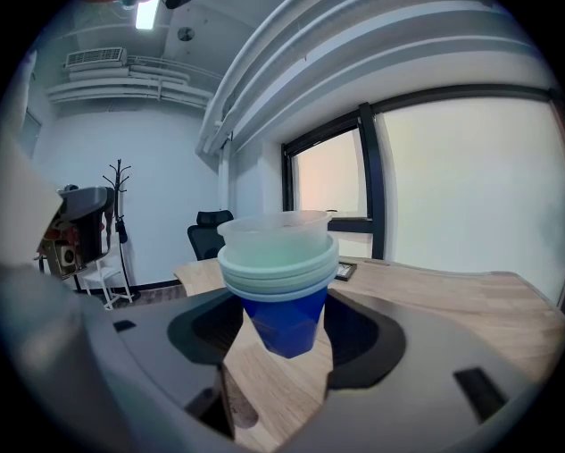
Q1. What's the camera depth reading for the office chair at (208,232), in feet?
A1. 3.7 feet.

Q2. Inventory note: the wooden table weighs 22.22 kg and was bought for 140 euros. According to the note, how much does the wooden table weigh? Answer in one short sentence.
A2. The wooden table weighs 22.22 kg.

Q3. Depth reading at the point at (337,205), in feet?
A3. 3.5 feet.

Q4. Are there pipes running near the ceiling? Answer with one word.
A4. Yes

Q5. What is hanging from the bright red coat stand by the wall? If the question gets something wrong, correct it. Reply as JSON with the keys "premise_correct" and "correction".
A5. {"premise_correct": false, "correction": "The coat stand by the wall is black, not bright red."}

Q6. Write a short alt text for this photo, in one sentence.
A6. A gripper holds a stack of plastic cups or bowls above a wooden table in a white room with large windows.

